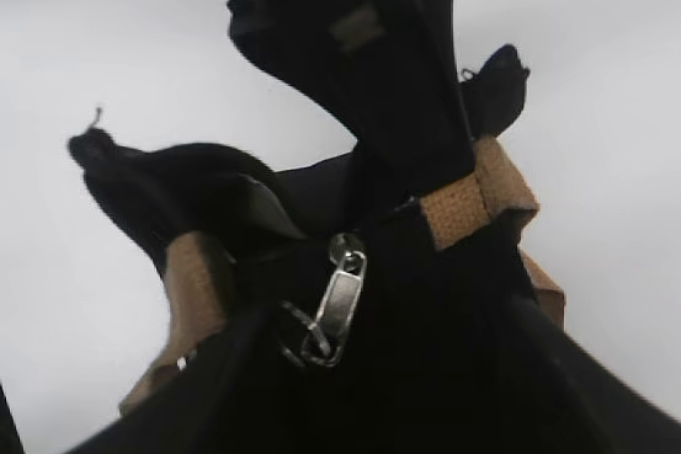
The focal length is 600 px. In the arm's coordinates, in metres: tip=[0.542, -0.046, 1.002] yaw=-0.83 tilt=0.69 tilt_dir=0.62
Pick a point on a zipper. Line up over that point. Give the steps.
Zipper: at (339, 298)
Where the gripper would land: (377, 358)
Error right in the image ≈ -0.009 m
Error up in the image ≈ 0.014 m
Image right, in the arm's axes = (cos(yaw), sin(yaw)) = (cos(-0.83), sin(-0.83)) = (0.675, -0.738)
Image up, in the arm's axes = (-sin(yaw), cos(yaw)) = (0.738, 0.675)
Move = error right * image right + error up * image up = -0.009 * (0.675, -0.738) + 0.014 * (0.738, 0.675) = (0.004, 0.016) m
New position = tip + move = (0.542, -0.046) + (0.004, 0.016) = (0.546, -0.030) m
Distance to move = sqrt(0.004^2 + 0.016^2) = 0.016 m
Already lined up (within 0.02 m)? 0.016 < 0.02, so yes
